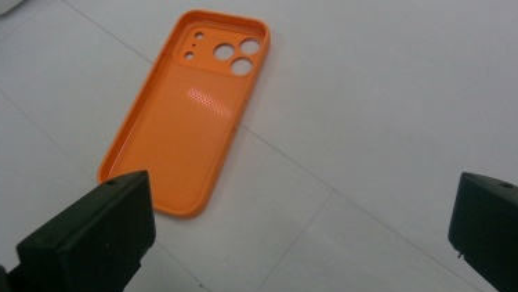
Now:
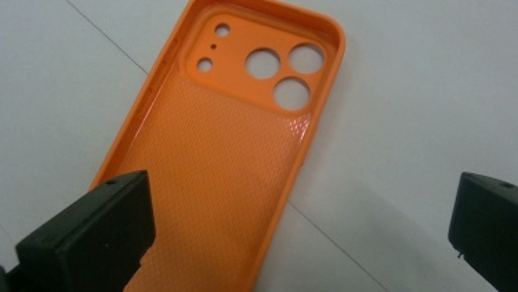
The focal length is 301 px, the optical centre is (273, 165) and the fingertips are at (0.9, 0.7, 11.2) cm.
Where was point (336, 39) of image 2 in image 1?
[264, 31]
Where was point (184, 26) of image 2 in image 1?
[175, 34]
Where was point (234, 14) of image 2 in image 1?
[206, 26]
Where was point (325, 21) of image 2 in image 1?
[257, 22]
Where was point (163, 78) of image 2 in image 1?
[164, 63]
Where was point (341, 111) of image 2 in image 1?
[272, 72]
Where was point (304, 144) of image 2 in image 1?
[249, 89]
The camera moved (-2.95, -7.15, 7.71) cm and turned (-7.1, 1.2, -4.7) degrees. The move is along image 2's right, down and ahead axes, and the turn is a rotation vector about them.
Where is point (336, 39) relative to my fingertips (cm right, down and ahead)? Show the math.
Match in image 1: (264, 31)
Lens distortion: small
Without the rotation = (264, 31) rotated by (7.1, -1.2, 4.7) degrees = (270, -17)
Parallax in x = 270 - 336 = -66 px
Pixels from centre = 270 - 273 = -3 px
Depth = (focal length * move right - pixels from centre * move ahead) / parallax = (301 * (-2.95) - (-3) * 7.71) / (-66) = (-887.95 - (-23.13)) / (-66) = -864.82 / (-66) = 13.1 cm
Right of the camera = (x - centre x) * depth / focal length = (336 - 273) * 13.1 / 301 = 2.7 cm
Down from the camera = (y - centre y) * depth / focal length = (39 - 165) * 13.1 / 301 = -5.5 cm
Offset = (right, down, depth) - fingertips = (2.7, -5.5, 13.1) - (0.9, 0.7, 11.2) = (1.8, -6.2, 1.9) cm
Between the fingers? no
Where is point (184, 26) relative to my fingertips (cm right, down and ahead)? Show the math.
Match in image 1: (175, 34)
Lens distortion: small
Without the rotation = (175, 34) rotated by (7.1, -1.2, 4.7) degrees = (175, -23)
Parallax in y = -23 - 26 = -49 px
Pixels from centre = -23 - 165 = -188 px
Depth = (focal length * move down - pixels from centre * move ahead) / parallax = (301 * (-7.15) - (-188) * 7.71) / (-49) = (-2152.15 - (-1449.48)) / (-49) = -702.67 / (-49) = 14.3 cm
Right of the camera = (x - centre x) * depth / focal length = (184 - 273) * 14.3 / 301 = -4.2 cm
Down from the camera = (y - centre y) * depth / focal length = (26 - 165) * 14.3 / 301 = -6.6 cm
Offset = (right, down, depth) - fingertips = (-4.2, -6.6, 14.3) - (0.9, 0.7, 11.2) = (-5.1, -7.3, 3.1) cm
Between the fingers? no
